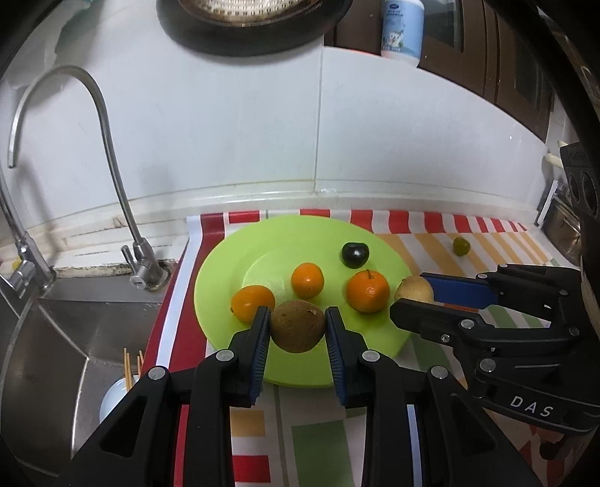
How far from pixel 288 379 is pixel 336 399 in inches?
1.64

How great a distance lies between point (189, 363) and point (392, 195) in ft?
1.103

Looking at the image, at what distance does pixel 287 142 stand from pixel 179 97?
15.1 centimetres

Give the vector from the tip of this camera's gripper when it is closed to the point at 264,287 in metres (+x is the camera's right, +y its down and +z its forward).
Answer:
(-0.028, -0.006, 0.064)

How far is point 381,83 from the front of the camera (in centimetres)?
21.9

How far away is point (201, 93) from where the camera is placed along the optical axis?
0.204 meters

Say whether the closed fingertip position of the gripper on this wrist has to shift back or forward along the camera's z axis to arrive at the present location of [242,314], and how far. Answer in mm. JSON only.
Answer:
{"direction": "forward", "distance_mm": 46}

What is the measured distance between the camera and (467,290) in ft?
0.375

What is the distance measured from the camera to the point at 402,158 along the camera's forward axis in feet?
0.961

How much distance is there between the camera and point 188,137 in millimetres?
236

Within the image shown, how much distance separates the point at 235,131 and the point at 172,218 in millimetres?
147

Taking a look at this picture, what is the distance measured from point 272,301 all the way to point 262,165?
0.179m

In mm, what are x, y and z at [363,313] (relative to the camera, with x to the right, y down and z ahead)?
(61, 54, 200)

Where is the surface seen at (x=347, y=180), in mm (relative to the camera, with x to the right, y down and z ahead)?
(71, -105, 308)

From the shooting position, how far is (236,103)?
8.69 inches

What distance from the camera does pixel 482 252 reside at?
29.1 cm

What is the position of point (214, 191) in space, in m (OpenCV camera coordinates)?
(-0.112, -0.085, 0.289)

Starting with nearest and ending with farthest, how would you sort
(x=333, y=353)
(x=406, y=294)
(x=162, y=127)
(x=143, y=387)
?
(x=143, y=387)
(x=333, y=353)
(x=406, y=294)
(x=162, y=127)

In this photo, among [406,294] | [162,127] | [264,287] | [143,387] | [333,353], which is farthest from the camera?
[162,127]

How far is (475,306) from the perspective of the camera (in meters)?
0.113

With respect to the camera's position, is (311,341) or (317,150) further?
(317,150)

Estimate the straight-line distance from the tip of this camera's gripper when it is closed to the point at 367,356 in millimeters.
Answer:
60

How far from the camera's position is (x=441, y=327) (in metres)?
0.092

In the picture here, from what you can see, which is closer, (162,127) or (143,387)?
(143,387)

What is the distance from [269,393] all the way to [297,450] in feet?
0.164

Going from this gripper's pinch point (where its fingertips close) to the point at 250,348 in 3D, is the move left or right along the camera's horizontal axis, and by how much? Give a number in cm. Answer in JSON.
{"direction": "left", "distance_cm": 1.8}
